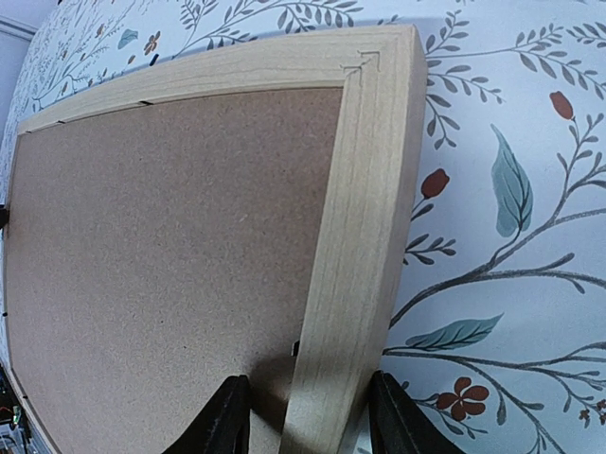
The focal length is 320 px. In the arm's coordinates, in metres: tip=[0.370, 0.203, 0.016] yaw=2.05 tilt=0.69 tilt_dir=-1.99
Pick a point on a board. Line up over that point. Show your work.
Board: pixel (170, 246)
Going straight down, the gripper lands at: (309, 390)
Offset right in the image ≈ -0.061 m
Offset up in the image ≈ 0.047 m
Image right, in the arm's axes = (cos(yaw), sin(yaw)) = (cos(2.05), sin(2.05)) = (-0.461, 0.887)
Image up, in the arm's axes = (-sin(yaw), cos(yaw)) = (-0.887, -0.461)
Move = offset right × image right + offset up × image up = -0.061 × (-0.461, 0.887) + 0.047 × (-0.887, -0.461) = (-0.014, -0.076) m
New position = tip + move = (0.370, 0.203) + (-0.014, -0.076) = (0.356, 0.127) m
Length of the move = √((-0.014)² + (-0.076)²) = 0.077 m
Already lined up (within 0.02 m)? 0.077 ≥ 0.02, so no
